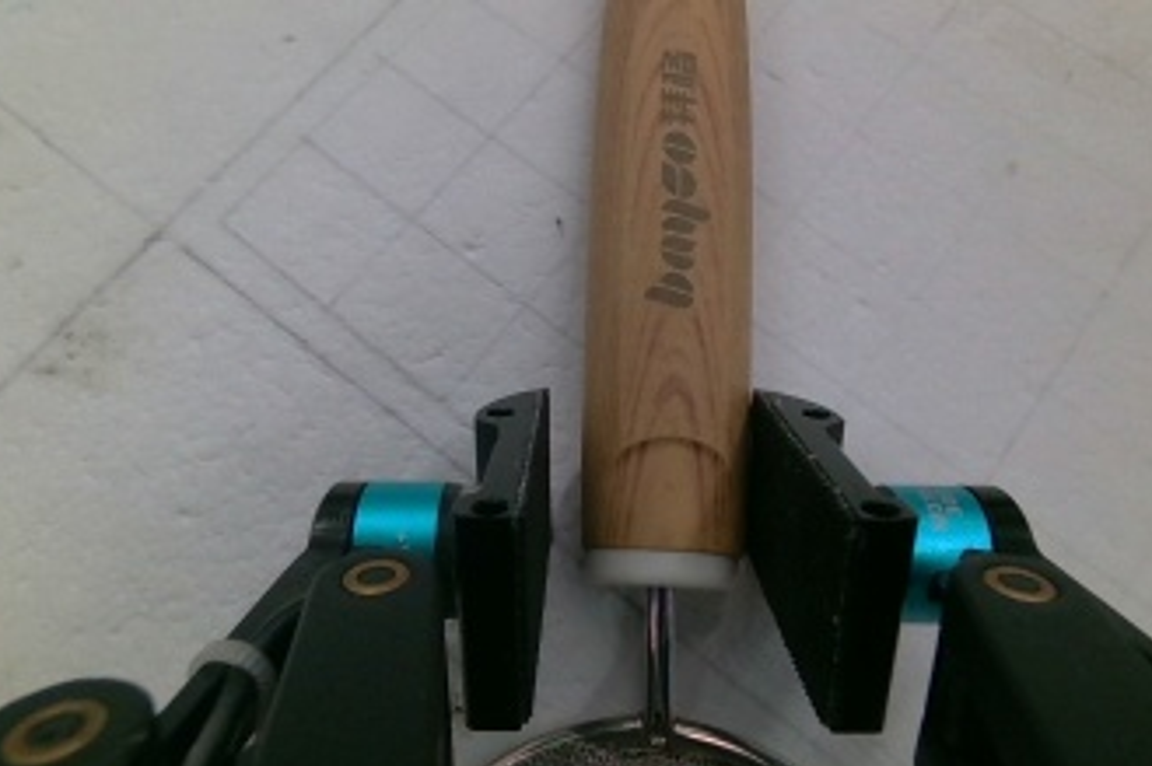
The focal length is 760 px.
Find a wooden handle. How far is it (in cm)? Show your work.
Position in the image: (674, 148)
Edge pixels: (591, 289), (749, 294)
Apparent span = √((749 - 591)² + (294 - 289)²) = 158 px
True span ≈ 2.2 cm
Distance = focal length · true span / apparent span = 760 · 2.2 / 158 = 10.6 cm
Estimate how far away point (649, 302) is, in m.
0.105
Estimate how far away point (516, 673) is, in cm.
7.5
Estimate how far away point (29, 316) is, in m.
0.120
